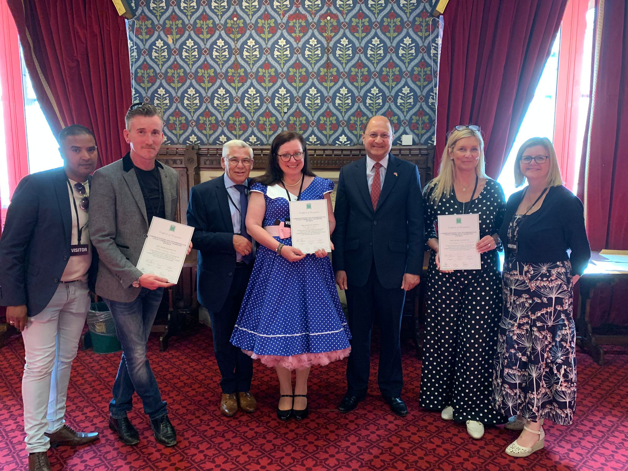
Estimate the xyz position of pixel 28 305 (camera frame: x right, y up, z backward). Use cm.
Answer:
(-131, -32, -190)

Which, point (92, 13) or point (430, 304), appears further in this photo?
point (92, 13)

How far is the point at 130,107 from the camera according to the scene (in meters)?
2.02

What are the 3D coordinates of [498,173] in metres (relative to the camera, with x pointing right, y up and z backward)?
(1.66, 0.56, -3.72)

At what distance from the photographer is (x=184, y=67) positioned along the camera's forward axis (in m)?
3.96

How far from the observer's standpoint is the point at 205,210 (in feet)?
7.95

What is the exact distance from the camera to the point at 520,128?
3.81 meters

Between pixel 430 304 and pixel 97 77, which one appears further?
pixel 97 77

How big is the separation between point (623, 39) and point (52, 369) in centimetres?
480

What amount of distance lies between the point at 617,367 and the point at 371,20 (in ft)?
11.8

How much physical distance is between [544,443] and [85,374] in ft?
10.2

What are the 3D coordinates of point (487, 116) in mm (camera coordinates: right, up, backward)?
(1535, 1050, -3656)

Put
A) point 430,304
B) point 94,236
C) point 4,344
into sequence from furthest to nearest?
point 4,344
point 430,304
point 94,236

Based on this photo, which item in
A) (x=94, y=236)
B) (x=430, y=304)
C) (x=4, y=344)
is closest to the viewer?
(x=94, y=236)

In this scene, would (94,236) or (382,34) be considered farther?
(382,34)

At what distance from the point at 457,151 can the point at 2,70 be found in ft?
14.3

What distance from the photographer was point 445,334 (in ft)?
7.86

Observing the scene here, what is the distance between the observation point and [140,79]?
4.01m

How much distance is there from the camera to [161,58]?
3.96 m

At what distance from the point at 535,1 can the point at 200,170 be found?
332 cm

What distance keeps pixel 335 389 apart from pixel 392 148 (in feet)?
7.09

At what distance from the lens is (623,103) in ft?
11.6

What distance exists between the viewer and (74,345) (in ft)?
7.10
